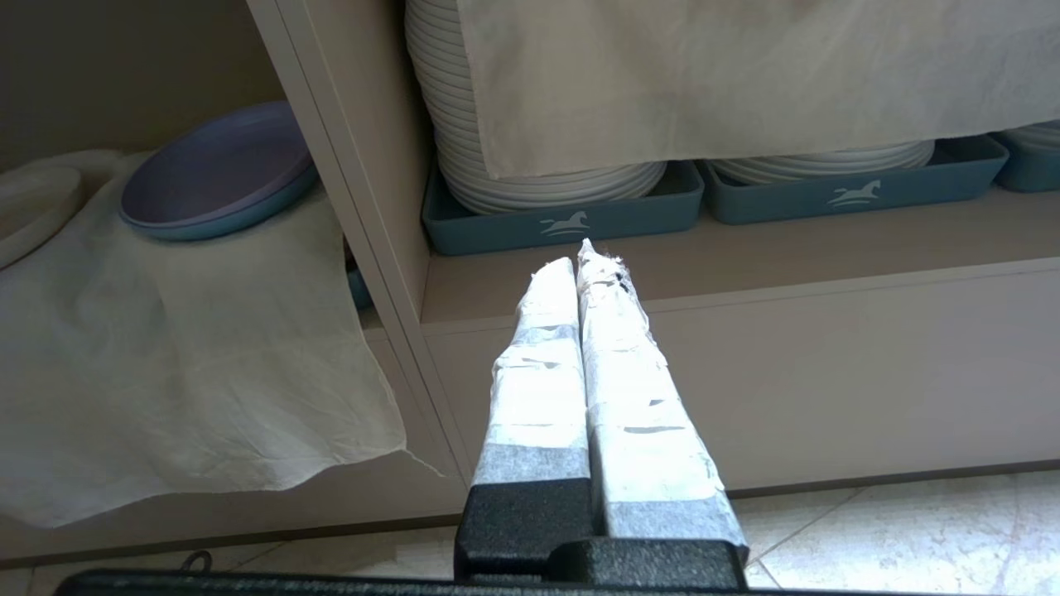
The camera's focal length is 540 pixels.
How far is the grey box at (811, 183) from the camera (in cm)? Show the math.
Real span ≈ 26.6 cm
Edge pixels: (705, 194), (1001, 166)
Span in the image = √((1001 − 705)² + (194 − 166)²) = 297 px
Distance = focal length × real span ÷ span in the image = 540 × 26.6 ÷ 297 = 48.4 cm
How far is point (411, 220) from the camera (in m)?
0.46
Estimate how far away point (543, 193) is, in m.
0.47
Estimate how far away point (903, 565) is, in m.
0.63
